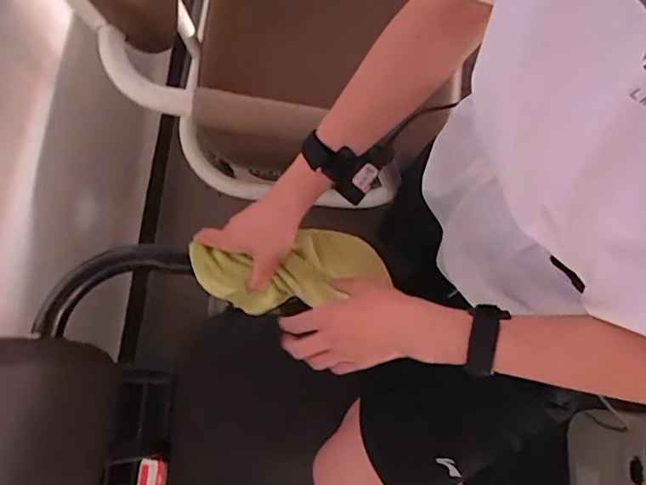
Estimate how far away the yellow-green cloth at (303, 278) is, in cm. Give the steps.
Opposite edges: (197, 281), (383, 261)
Real size: about 22.5 cm
Size in pixels = sqrt((383 - 197)^2 + (281 - 261)^2) = 187 px
Focal length: about 510 px
Depth = focal length * real size / size in pixels = 510 * 22.5 / 187 = 61.4 cm
